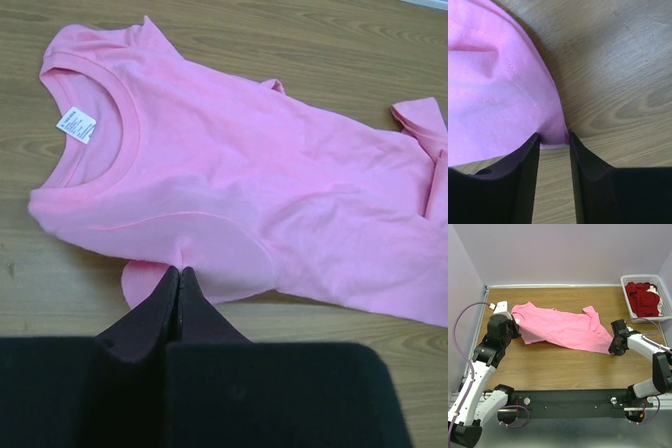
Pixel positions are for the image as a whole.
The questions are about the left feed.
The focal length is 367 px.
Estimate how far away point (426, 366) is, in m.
0.43
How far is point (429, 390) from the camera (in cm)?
42.5
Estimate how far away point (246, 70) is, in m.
0.47
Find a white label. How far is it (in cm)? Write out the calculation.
Position in the image: (76, 123)
Endpoints: (63, 115), (91, 133)
Size in pixels = √((91 - 63)² + (133 - 115)²) = 33 px
Physical size ≈ 3.7 cm
Depth = focal length · physical size / size in pixels = 367 · 3.7 / 33 = 41.1 cm
